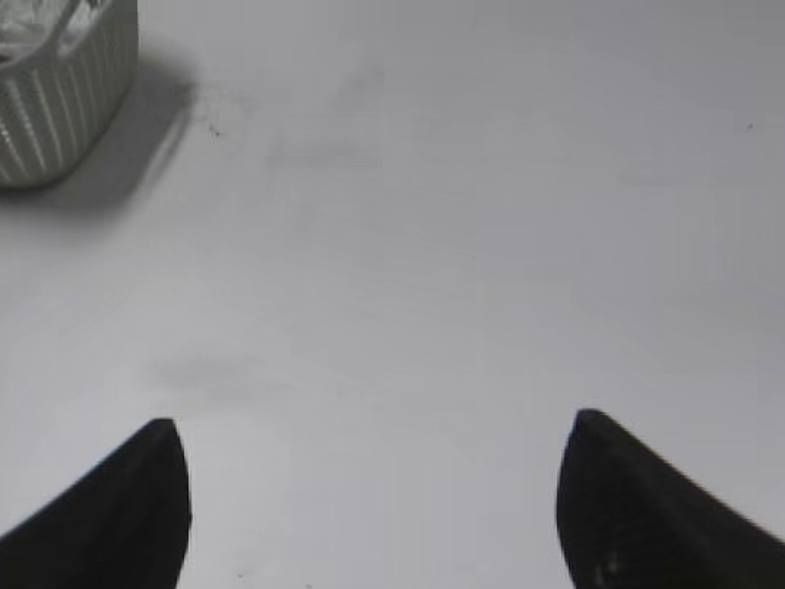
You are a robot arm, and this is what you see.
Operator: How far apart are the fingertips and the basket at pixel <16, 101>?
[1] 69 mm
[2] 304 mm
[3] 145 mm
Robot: [2] 304 mm
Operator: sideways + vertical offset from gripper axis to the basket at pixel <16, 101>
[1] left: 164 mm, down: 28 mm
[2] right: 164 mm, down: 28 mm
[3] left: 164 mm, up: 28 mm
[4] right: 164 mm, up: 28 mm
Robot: [3] left: 164 mm, up: 28 mm
